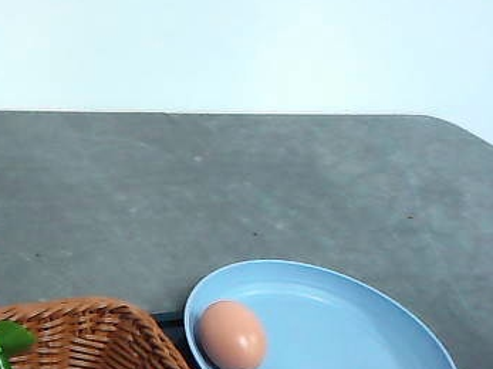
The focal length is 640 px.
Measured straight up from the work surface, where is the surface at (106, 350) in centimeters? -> Approx. 4.0 cm
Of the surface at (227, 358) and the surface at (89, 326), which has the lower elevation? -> The surface at (227, 358)
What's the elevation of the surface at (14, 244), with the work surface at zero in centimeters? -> Approx. 0.0 cm
